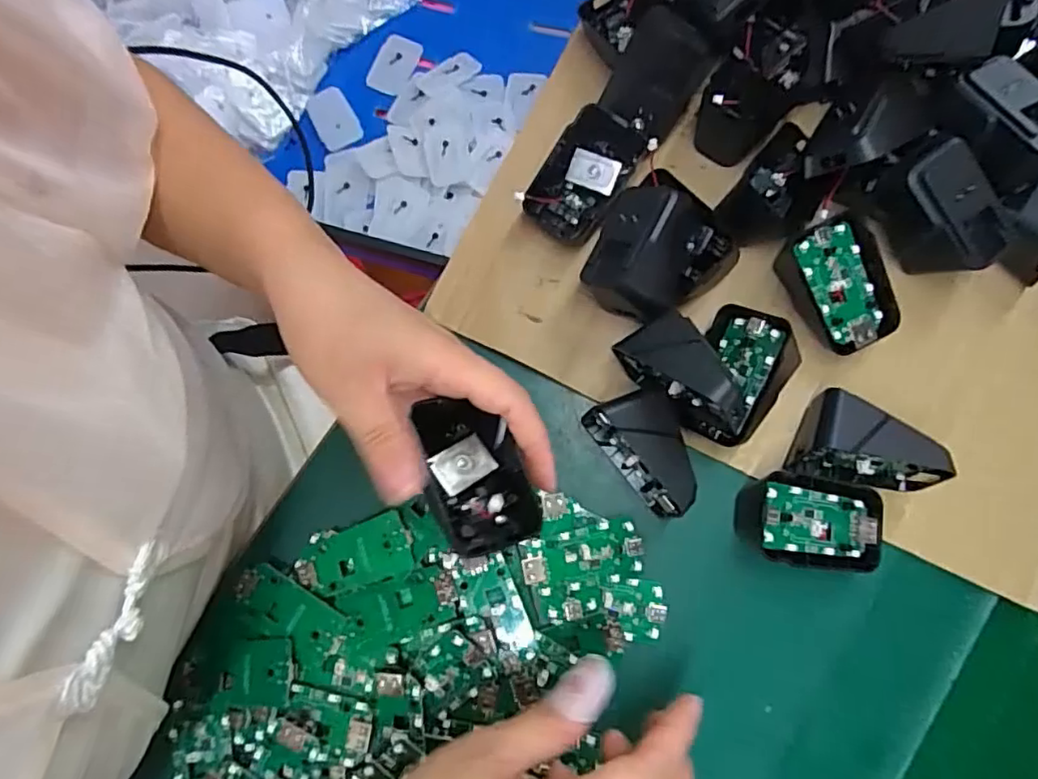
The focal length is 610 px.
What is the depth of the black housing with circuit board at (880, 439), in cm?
31.4
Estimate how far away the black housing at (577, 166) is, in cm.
34.7
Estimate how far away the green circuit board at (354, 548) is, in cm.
32.9
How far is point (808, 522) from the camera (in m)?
0.297
